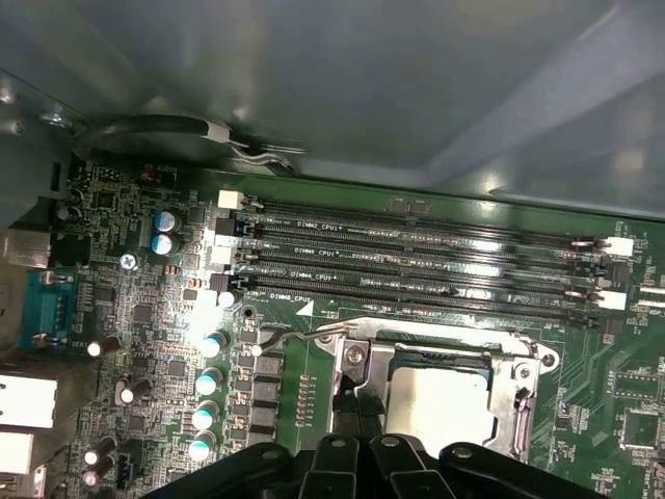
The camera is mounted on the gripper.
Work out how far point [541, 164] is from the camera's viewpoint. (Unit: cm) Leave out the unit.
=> 11.3
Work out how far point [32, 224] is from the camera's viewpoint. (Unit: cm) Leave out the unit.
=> 14.9
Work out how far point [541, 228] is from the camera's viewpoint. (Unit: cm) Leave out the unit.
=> 17.1
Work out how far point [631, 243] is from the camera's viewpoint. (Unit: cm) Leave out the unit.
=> 15.6
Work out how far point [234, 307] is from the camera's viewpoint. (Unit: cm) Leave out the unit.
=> 17.0
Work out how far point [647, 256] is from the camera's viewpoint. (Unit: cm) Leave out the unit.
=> 17.5
